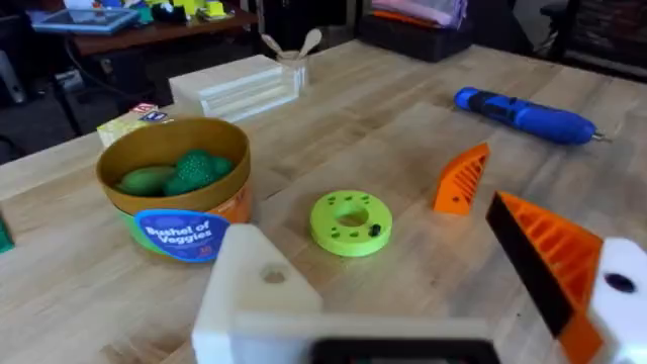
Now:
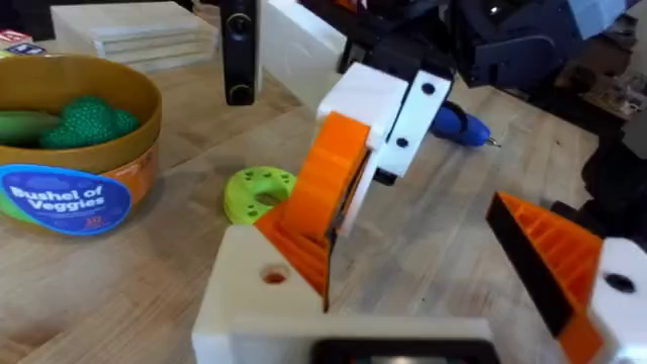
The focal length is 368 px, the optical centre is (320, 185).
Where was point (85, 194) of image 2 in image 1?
[197, 228]
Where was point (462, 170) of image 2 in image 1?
[563, 172]
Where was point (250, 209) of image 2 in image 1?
[333, 231]
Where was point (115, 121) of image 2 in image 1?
[214, 168]
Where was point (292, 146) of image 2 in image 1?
[372, 168]
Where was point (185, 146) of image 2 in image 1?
[276, 179]
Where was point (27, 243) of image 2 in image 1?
[161, 270]
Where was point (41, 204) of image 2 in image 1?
[167, 239]
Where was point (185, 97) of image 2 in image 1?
[275, 136]
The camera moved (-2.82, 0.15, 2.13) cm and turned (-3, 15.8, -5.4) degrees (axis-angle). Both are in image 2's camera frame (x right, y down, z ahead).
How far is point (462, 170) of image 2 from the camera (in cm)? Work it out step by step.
In image 1: (563, 172)
Lens distortion: small
With the camera's turn undone = (563, 172) rotated by (3, -15.8, 5.4) degrees = (438, 171)
Shift in x = 438 - 462 = -24 px
Pixels from centre = 438 - 320 = 118 px
Depth = (focal length * move right - pixels from centre * move ahead) / shift = (368 * (-2.82) - 118 * 2.13) / (-24) = (-1037.76 - 251.34) / (-24) = -1289.1 / (-24) = 53.7 cm
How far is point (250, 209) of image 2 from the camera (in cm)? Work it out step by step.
In image 1: (333, 231)
Lens distortion: small
With the camera's turn undone = (333, 231) rotated by (3, -15.8, 5.4) degrees = (226, 209)
Shift in x = 226 - 250 = -24 px
Pixels from centre = 226 - 320 = -94 px
Depth = (focal length * move right - pixels from centre * move ahead) / shift = (368 * (-2.82) - (-94) * 2.13) / (-24) = (-1037.76 - (-200.22)) / (-24) = -837.54 / (-24) = 34.9 cm
